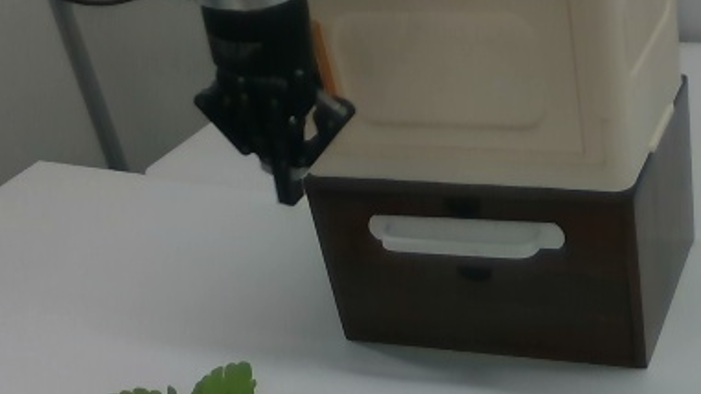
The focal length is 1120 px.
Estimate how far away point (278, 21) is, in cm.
78.2
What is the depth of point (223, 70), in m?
0.808
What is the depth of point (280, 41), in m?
0.791
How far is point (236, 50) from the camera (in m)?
0.790
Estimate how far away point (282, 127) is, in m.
0.846
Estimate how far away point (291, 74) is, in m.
0.820
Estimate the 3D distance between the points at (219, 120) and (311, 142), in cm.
8.0
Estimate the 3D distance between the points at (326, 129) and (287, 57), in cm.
6.3
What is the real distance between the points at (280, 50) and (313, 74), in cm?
4.1
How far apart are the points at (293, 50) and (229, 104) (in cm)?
9.4
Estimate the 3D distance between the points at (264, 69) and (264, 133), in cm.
7.3
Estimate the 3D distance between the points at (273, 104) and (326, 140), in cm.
4.7
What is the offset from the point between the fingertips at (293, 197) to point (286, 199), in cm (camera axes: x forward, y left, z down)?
-1.2, 0.4, 0.2
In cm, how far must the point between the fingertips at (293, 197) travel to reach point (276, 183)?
2.4
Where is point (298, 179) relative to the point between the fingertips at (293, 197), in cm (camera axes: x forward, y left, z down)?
-2.4, -0.9, -1.3
